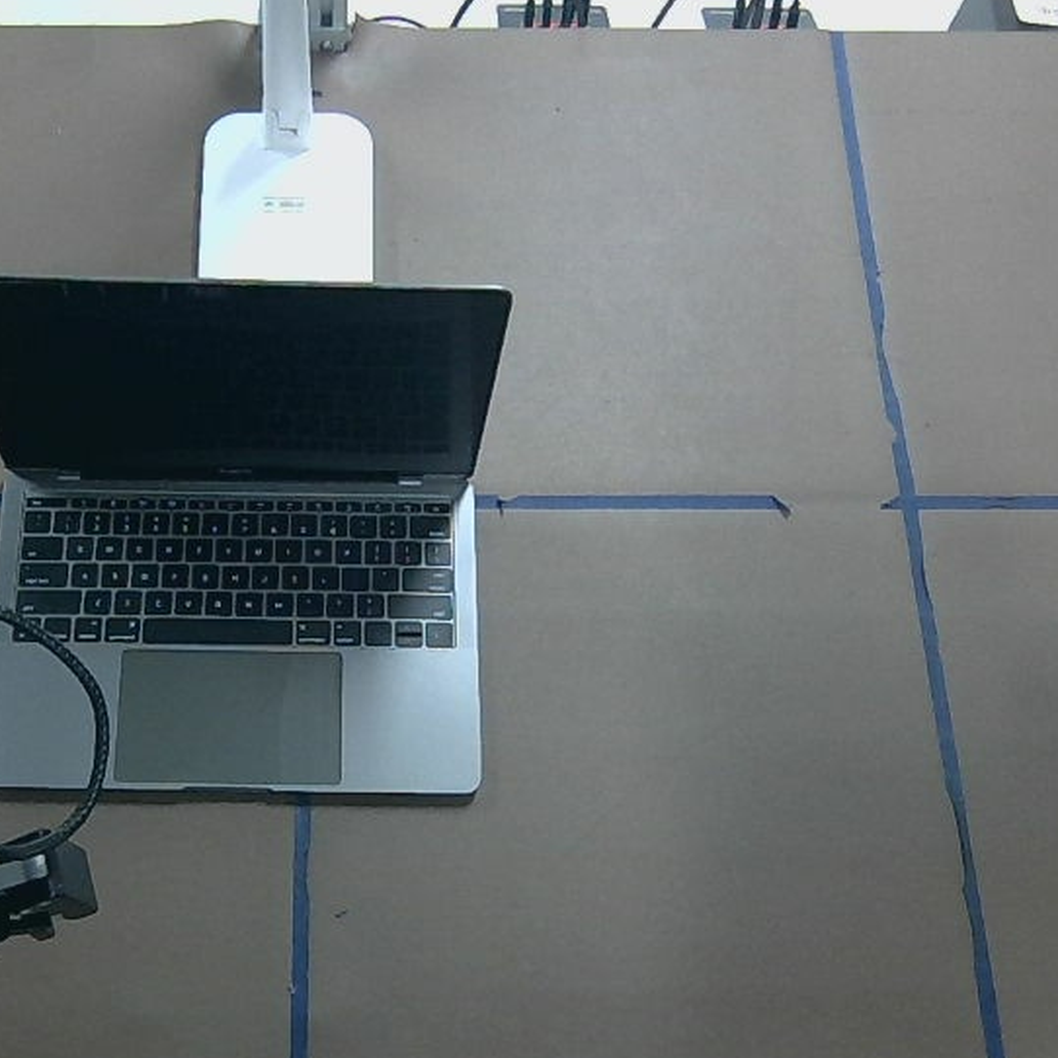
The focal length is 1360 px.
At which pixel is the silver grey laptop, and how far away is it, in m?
(237, 541), 0.877 m
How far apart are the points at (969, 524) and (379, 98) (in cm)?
52.2
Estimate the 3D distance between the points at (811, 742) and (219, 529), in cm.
39.5
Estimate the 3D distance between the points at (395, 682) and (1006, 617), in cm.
39.3
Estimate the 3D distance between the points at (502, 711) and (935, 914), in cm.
28.0
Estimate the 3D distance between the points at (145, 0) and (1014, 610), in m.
0.869
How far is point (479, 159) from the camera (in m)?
0.997
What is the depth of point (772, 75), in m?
1.031
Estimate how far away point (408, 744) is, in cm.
82.7
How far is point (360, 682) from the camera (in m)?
0.842
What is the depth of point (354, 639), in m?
0.853
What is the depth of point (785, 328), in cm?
94.7
